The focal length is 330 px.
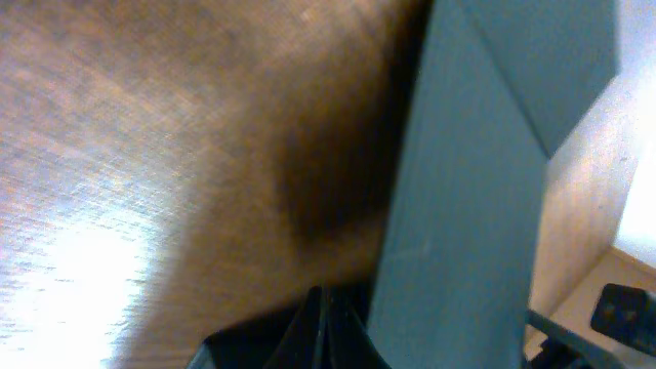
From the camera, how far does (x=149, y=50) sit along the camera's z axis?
80mm

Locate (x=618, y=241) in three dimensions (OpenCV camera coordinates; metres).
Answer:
(0.650, 0.126, 0.739)

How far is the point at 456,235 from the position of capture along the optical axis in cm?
13.5

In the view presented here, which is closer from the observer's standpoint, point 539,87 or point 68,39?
point 68,39

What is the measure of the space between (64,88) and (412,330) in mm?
122

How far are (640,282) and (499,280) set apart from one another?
0.84 metres

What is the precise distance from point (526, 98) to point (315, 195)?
138 millimetres

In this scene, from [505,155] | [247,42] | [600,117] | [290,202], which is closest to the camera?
[247,42]

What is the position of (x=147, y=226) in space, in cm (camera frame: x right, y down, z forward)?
(-5.6, 1.2, 10.1)

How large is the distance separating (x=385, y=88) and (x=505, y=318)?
6.22 inches

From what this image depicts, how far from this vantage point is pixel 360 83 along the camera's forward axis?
0.12 metres

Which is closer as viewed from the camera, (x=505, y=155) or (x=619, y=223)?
(x=505, y=155)

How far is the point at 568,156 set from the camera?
0.939ft

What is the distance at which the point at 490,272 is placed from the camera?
0.17m

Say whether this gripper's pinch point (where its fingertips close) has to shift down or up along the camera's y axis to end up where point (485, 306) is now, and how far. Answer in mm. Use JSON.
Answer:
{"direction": "down", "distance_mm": 28}

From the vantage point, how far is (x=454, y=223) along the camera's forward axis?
13.3 centimetres

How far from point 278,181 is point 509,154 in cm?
13.2

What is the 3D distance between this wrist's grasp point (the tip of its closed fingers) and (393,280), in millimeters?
23

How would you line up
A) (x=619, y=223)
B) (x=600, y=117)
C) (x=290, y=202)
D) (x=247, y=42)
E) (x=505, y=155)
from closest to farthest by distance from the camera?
(x=247, y=42) → (x=290, y=202) → (x=505, y=155) → (x=600, y=117) → (x=619, y=223)

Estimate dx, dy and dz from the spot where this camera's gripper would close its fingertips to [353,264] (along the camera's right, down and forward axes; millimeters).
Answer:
(14, 8, 80)

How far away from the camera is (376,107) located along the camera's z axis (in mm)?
130

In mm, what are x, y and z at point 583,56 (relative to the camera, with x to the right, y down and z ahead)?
(156, -78, 201)

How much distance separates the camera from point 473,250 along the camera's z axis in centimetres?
15.0

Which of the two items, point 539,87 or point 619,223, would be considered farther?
point 619,223

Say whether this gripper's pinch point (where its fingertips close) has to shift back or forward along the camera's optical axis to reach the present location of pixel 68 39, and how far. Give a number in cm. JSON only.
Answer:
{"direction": "back", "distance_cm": 2.5}

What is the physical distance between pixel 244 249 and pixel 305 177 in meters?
0.04

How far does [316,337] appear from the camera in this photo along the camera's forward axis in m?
0.06
